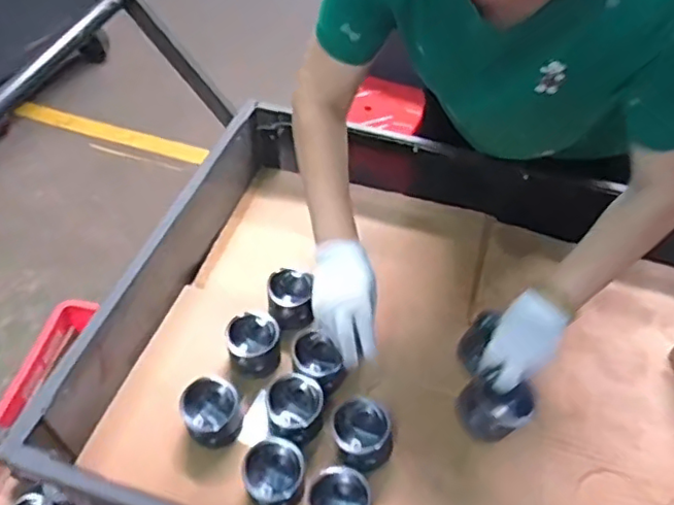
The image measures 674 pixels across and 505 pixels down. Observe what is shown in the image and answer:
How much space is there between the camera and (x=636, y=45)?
66.9cm

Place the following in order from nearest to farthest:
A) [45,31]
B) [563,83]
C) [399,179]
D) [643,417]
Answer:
1. [563,83]
2. [643,417]
3. [399,179]
4. [45,31]

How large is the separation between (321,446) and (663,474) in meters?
0.507

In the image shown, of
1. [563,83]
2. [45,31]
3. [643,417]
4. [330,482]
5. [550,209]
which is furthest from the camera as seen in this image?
[45,31]

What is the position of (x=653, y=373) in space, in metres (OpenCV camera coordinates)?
(0.526, 0.201, 1.023)

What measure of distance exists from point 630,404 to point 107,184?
1650 mm

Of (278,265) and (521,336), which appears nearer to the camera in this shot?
(521,336)

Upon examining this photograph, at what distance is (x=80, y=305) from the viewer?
4.978 ft

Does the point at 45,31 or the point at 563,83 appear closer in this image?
the point at 563,83

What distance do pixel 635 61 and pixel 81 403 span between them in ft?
2.747

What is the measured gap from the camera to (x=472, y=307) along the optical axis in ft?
3.697

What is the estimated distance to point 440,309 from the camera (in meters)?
1.098

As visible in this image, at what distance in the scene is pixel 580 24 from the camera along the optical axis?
688 mm

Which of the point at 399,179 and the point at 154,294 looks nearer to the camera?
the point at 154,294

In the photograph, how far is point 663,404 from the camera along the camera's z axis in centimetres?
98.9

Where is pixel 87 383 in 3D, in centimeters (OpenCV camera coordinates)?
(-35.7, 18.8, 87.9)

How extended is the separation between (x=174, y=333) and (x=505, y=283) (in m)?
0.610

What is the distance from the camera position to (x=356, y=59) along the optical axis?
2.757 feet

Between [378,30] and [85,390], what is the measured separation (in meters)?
0.645

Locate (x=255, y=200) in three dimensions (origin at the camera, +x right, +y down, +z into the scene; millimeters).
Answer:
(-167, -106, 1252)

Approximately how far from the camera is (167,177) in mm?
2007

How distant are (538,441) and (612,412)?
149mm

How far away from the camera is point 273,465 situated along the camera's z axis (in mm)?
884
